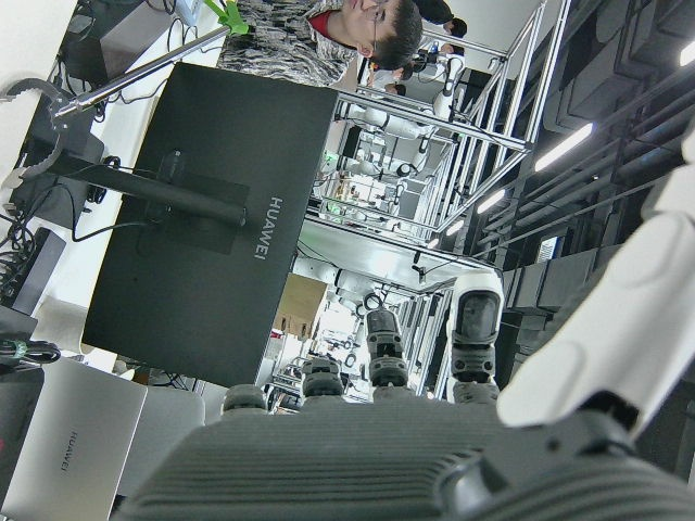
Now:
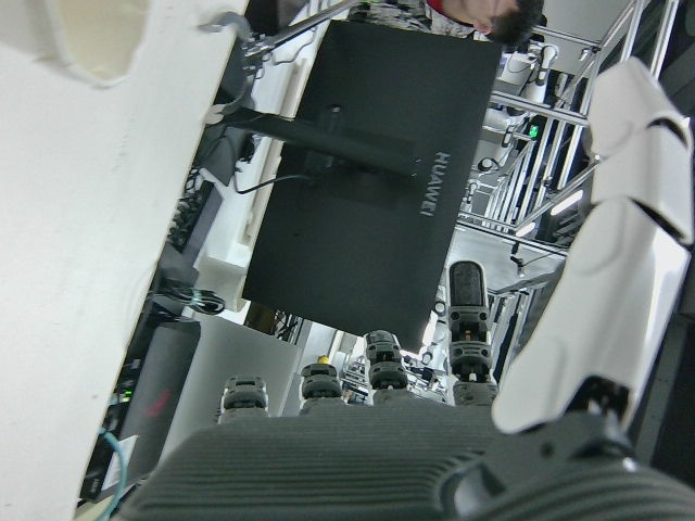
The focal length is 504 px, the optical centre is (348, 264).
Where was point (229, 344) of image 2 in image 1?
[80, 389]
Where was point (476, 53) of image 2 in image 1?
[311, 100]
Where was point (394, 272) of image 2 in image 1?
[229, 316]
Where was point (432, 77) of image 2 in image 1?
[268, 124]
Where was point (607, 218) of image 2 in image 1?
moved
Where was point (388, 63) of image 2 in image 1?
[227, 108]
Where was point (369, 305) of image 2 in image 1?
[206, 348]
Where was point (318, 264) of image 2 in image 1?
[159, 308]
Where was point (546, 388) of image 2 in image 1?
on the gripper
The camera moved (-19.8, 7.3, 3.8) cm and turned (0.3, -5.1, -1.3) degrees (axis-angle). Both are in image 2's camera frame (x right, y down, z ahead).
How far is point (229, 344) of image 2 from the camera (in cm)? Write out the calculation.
In image 1: (80, 389)
Lens distortion: small
Without the rotation = (80, 389) rotated by (-0.3, 5.1, 1.3) degrees = (132, 381)
Disparity in x = 132 - 229 = -97 px
Pixels from centre = 132 - 348 = -216 px
Depth = (focal length * move right - pixels from centre * move ahead) / disparity = (504 * (-19.8) - (-216) * 3.8) / (-97) = (-9979.2 - (-820.8)) / (-97) = -9158.4 / (-97) = 94.4 cm
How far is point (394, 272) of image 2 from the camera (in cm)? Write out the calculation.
In image 1: (229, 316)
Lens distortion: small
Without the rotation = (229, 316) rotated by (-0.3, 5.1, 1.3) degrees = (274, 316)
Disparity in x = 274 - 394 = -120 px
Pixels from centre = 274 - 348 = -74 px
Depth = (focal length * move right - pixels from centre * move ahead) / disparity = (504 * (-19.8) - (-74) * 3.8) / (-120) = (-9979.2 - (-281.2)) / (-120) = -9698 / (-120) = 80.8 cm
